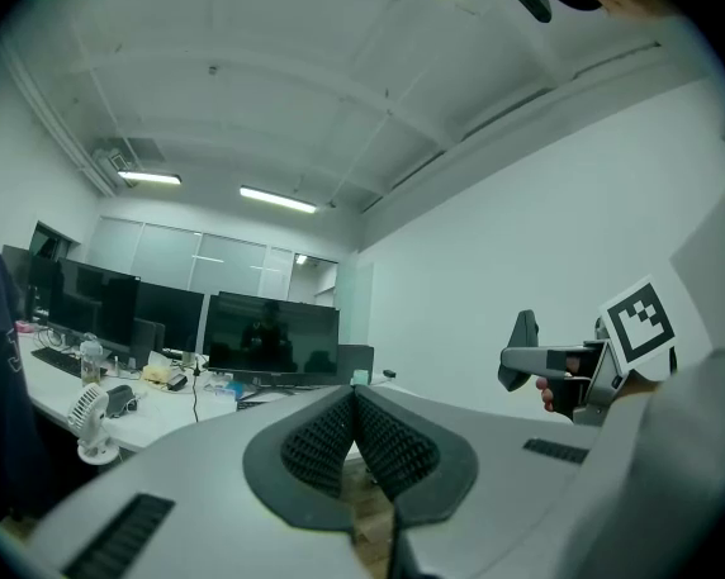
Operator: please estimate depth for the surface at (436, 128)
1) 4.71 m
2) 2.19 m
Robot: 2) 2.19 m
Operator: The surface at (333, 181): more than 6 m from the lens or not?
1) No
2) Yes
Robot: 1) No
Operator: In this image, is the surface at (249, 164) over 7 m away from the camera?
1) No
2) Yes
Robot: 1) No
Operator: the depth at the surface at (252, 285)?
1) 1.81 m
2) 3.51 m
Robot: 2) 3.51 m
